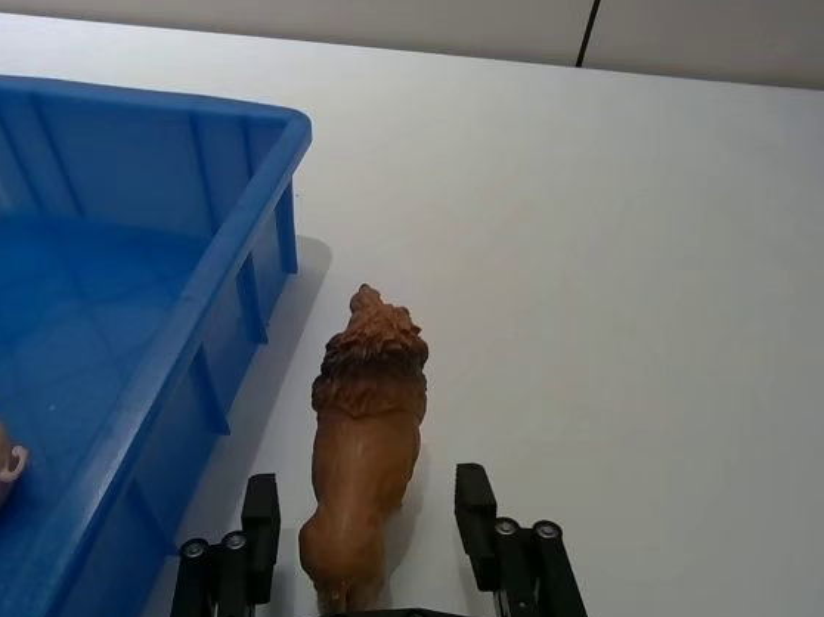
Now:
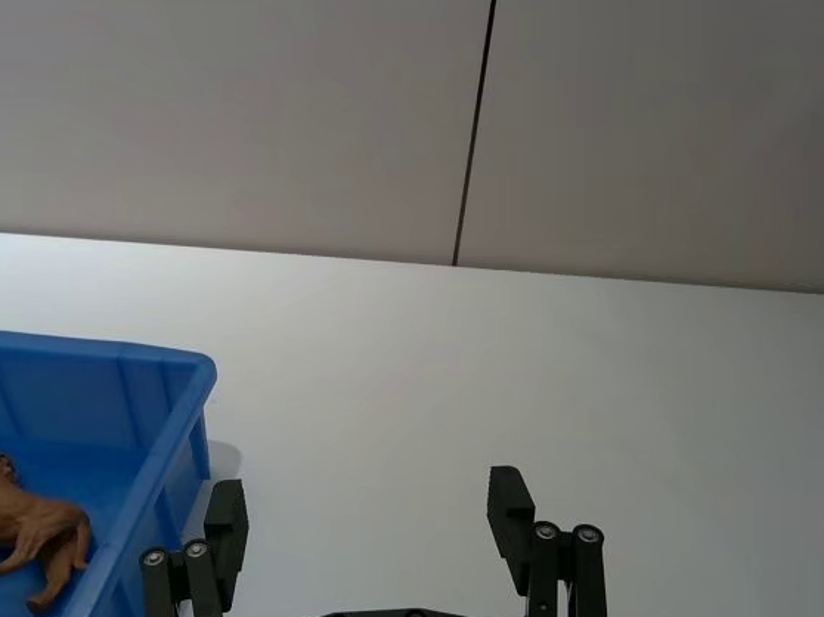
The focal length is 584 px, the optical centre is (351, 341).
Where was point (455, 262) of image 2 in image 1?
[580, 63]
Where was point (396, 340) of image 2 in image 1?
[512, 143]
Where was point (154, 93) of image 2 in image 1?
out of view
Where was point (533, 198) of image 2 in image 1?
out of view
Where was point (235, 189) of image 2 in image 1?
out of view
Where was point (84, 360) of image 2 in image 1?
[151, 114]
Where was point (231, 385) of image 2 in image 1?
[316, 181]
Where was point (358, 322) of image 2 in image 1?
[465, 122]
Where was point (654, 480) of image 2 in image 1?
out of view
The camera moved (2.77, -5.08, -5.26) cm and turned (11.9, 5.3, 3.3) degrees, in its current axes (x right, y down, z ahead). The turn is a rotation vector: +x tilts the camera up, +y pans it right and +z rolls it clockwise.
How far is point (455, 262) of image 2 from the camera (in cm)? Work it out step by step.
Same point in image 1: (580, 63)
Lens distortion: small
Corrected for the turn = (580, 63) rotated by (-11.9, -5.3, -3.3) degrees = (494, 196)
Parallax in y = 196 - 262 = -66 px
Pixels from centre = 196 - 341 = -145 px
Depth = (focal length * move down - pixels from centre * move ahead) / parallax = (584 * (-5.08) - (-145) * (-5.26)) / (-66) = (-2966.72 - 762.7) / (-66) = -3729.42 / (-66) = 56.5 cm
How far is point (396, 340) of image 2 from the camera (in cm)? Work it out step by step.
Same point in image 1: (512, 143)
Lens distortion: small
Corrected for the turn = (512, 143) rotated by (-11.9, -5.3, -3.3) degrees = (441, 267)
Parallax in y = 267 - 340 = -73 px
Pixels from centre = 267 - 341 = -74 px
Depth = (focal length * move down - pixels from centre * move ahead) / parallax = (584 * (-5.08) - (-74) * (-5.26)) / (-73) = (-2966.72 - 389.24) / (-73) = -3355.96 / (-73) = 46.0 cm
